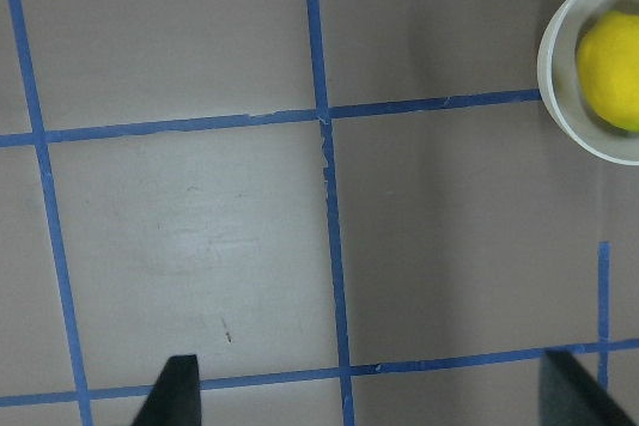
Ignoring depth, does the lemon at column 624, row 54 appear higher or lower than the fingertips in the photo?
higher
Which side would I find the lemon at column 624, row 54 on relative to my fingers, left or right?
right
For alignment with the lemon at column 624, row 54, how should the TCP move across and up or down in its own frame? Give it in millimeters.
right 211 millimeters and up 111 millimeters
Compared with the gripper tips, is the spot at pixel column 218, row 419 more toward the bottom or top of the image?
bottom
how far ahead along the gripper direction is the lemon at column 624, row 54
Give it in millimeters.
270 millimeters
